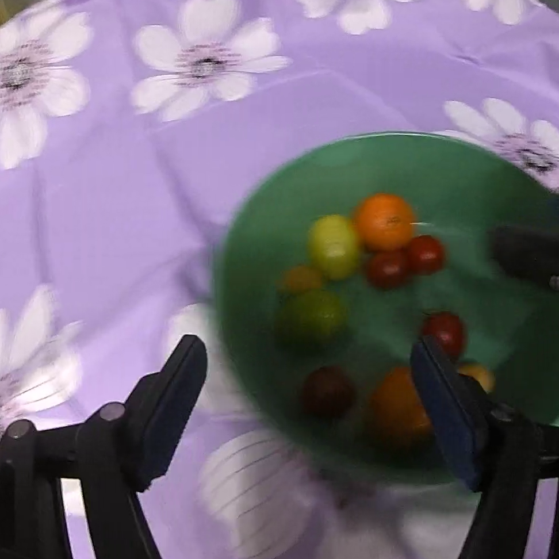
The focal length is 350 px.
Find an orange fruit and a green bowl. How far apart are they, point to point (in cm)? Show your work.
Orange fruit: at (383, 218), depth ≈ 23.3 cm
Green bowl: at (540, 343), depth ≈ 17.5 cm
Gap in the image plane ≈ 11.7 cm
Depth gap = 23.3 − 17.5 = 5.8 cm
Straight-line distance = √(gap in the image plane² + depth gap²) = √(11.7² + 5.8²) = 13.1 cm
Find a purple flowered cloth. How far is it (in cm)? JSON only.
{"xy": [45, 208], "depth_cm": 32.4}
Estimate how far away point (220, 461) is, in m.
0.174
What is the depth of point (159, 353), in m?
0.205
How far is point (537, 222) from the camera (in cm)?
19.0
